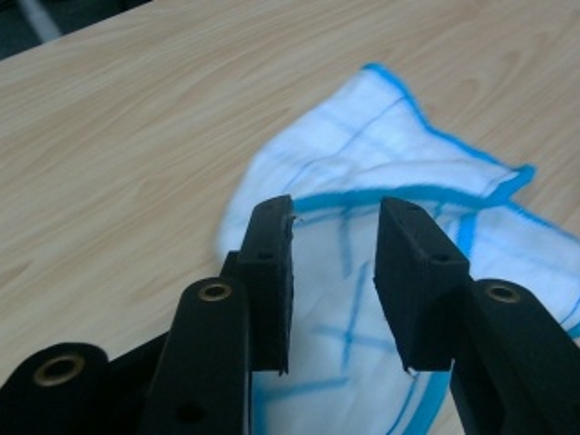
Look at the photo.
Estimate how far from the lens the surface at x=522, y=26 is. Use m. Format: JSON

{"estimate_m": 0.302}

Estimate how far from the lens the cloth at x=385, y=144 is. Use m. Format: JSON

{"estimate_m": 0.229}

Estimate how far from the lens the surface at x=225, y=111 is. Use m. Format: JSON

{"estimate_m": 0.266}

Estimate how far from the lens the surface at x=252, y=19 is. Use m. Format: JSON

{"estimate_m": 0.325}

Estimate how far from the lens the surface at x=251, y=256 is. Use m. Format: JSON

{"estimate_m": 0.079}

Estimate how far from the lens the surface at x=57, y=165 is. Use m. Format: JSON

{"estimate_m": 0.247}

